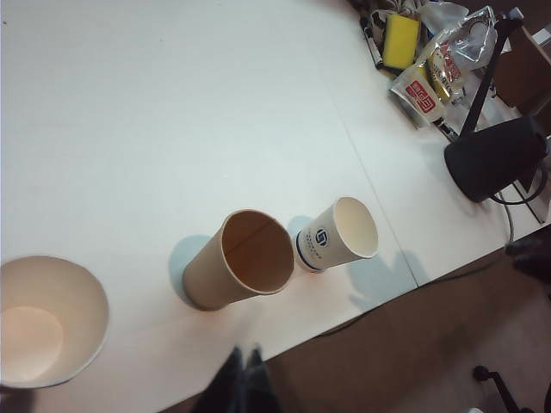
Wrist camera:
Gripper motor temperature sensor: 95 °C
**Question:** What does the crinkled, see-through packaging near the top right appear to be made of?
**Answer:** It appears to be made of clear plastic.

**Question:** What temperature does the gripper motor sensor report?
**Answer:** 95 °C

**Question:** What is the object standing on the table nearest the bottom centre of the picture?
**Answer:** A brown paper cup.

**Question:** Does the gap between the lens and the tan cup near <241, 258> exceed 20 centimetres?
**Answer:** Yes.

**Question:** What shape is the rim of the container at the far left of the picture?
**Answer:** The rim of the container is round.

